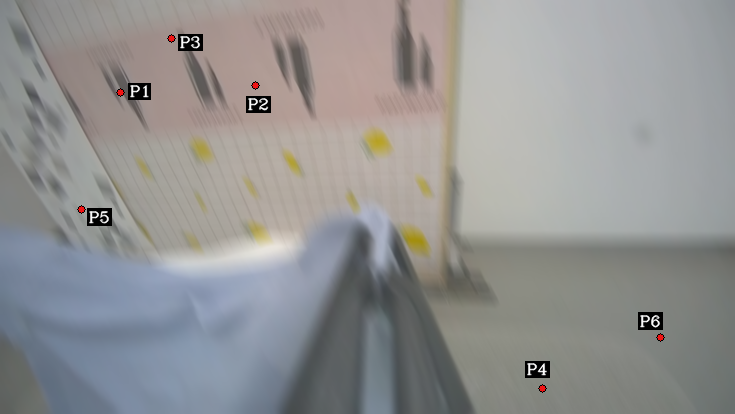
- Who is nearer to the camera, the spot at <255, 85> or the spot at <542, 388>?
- The spot at <542, 388>.
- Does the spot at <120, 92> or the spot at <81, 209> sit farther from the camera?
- Farther: the spot at <81, 209>
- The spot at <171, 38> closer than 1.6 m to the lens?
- Yes
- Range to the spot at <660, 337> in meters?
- Somewhere near 0.742 m.
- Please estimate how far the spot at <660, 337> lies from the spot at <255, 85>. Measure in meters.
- Roughly 1.294 m in a straight line.
